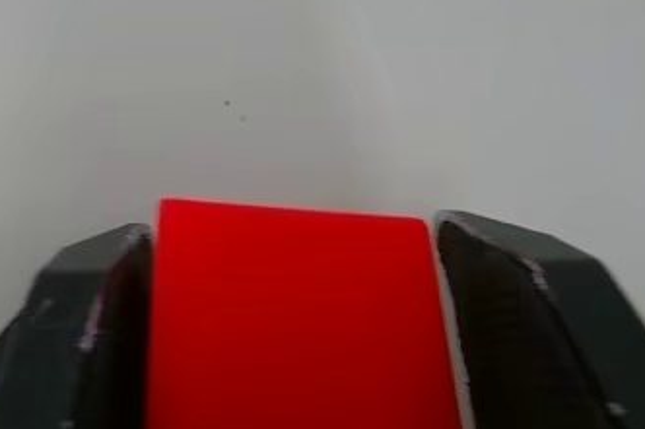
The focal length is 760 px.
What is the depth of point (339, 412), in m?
0.079
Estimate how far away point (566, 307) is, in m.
0.070
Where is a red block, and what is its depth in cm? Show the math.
Pixel: (302, 367)
Edge pixels: (147, 367), (454, 381)
Span in the image = √((454 - 147)² + (381 - 367)²) = 307 px
Actual span ≈ 3.3 cm
Distance from the camera = focal length × actual span / span in the image = 760 × 3.3 / 307 = 8.2 cm
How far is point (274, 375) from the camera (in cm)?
8.0
